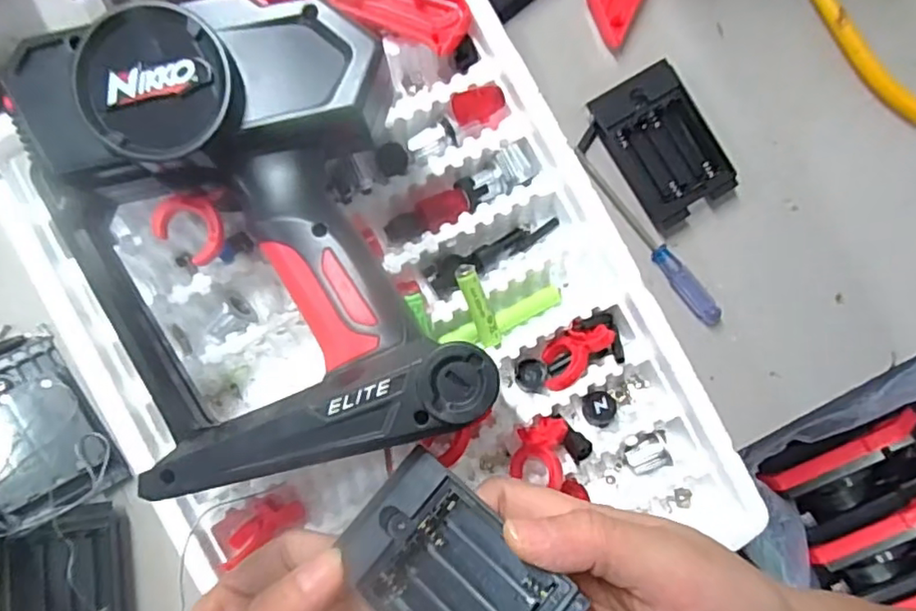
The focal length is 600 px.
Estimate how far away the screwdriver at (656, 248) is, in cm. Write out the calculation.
Edge pixels: (575, 151), (720, 324)
Actual size across the view ~ 12.7 cm
Apparent size = sqrt((720 - 575)**2 + (324 - 151)**2) = 226 px
Depth = focal length * actual size / apparent size = 600 * 12.7 / 226 = 33.7 cm
